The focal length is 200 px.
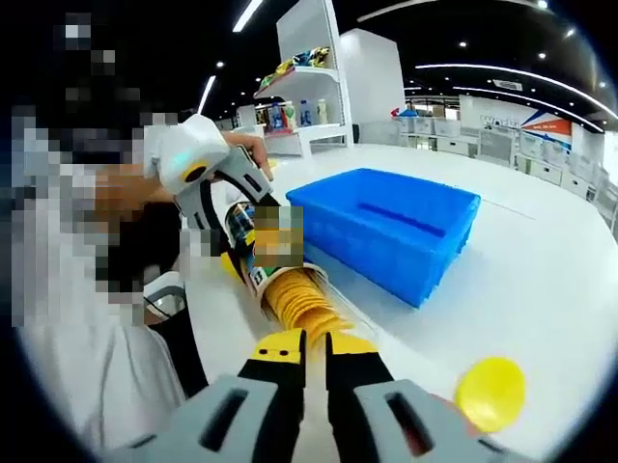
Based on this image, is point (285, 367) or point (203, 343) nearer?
point (285, 367)

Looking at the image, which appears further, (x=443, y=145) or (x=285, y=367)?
(x=443, y=145)

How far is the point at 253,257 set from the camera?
0.18 metres

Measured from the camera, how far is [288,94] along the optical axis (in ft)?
4.16

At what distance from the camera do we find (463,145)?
1666mm

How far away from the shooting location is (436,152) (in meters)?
0.86

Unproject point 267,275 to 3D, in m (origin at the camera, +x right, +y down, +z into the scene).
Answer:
(-0.040, 0.033, 0.153)

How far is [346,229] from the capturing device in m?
0.21

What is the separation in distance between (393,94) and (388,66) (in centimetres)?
50.6

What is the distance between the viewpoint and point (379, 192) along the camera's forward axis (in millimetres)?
344

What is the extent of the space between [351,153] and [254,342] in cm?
96.0

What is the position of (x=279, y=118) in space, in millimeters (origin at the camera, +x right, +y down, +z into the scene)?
(-252, -721, 1118)

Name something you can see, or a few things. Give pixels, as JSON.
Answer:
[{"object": "lid", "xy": [491, 393]}]

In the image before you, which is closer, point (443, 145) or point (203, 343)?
point (203, 343)

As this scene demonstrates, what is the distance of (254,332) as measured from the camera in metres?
0.18

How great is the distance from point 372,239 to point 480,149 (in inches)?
91.16

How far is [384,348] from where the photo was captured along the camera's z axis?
0.14 metres

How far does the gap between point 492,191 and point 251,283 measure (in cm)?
58.6
